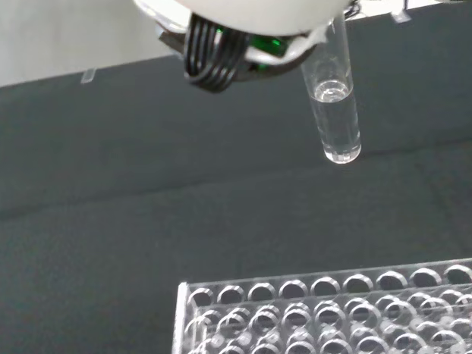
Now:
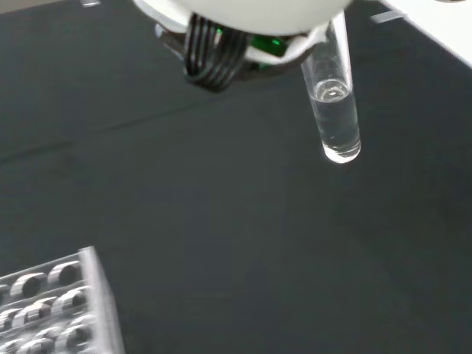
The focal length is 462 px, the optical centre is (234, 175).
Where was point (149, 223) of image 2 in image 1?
out of view
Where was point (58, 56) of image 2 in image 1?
[394, 75]
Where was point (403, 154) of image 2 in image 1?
out of view
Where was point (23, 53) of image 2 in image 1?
[360, 71]
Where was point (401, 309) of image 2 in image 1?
out of view
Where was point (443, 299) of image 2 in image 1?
out of view
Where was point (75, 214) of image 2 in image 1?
[442, 228]
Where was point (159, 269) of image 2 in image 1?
out of view
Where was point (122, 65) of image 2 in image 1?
[462, 87]
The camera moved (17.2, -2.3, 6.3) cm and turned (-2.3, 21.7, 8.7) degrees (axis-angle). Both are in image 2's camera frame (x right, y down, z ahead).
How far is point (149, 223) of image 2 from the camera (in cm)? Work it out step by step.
Match in image 1: out of view, so can't triangulate
Depth by eye: about 42.8 cm
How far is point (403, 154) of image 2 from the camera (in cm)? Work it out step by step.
Match in image 1: out of view, so can't triangulate
Depth by eye: about 49.5 cm
